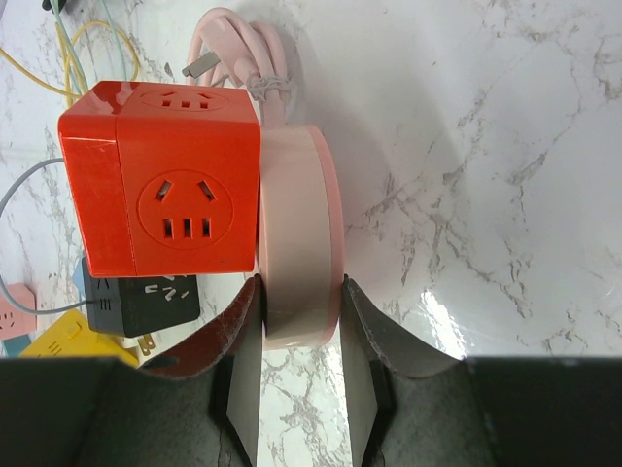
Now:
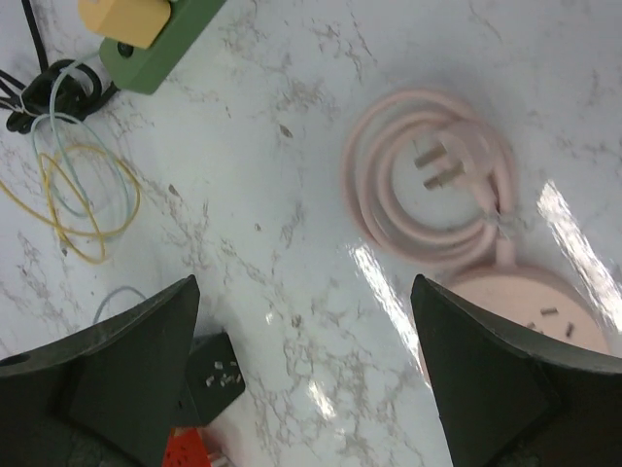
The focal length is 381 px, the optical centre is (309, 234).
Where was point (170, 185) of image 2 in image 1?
[166, 63]
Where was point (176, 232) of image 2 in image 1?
hidden
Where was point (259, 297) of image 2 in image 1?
hidden
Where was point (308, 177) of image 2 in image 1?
[305, 39]
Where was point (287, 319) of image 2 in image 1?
hidden
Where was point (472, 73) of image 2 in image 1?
out of view
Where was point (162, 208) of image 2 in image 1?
hidden
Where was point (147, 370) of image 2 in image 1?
on the gripper
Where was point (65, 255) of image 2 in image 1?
hidden
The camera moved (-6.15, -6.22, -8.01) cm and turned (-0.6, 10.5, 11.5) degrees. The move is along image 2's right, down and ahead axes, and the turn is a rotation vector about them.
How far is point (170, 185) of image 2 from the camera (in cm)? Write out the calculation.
Match in image 1: (166, 63)
Lens distortion: small
Corrected for the turn = (166, 63) rotated by (0.6, -10.5, -11.5) degrees = (42, 83)
Disparity in x = 42 - 170 = -128 px
Pixels from centre = 42 - 309 = -267 px
Depth = (focal length * move right - pixels from centre * move ahead) / disparity = (381 * (-6.15) - (-267) * (-8.01)) / (-128) = (-2343.15 - 2138.67) / (-128) = -4481.82 / (-128) = 35.0 cm
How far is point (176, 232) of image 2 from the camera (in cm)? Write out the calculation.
Match in image 1: hidden, so can't triangulate
Depth by eye ≈ 35.6 cm
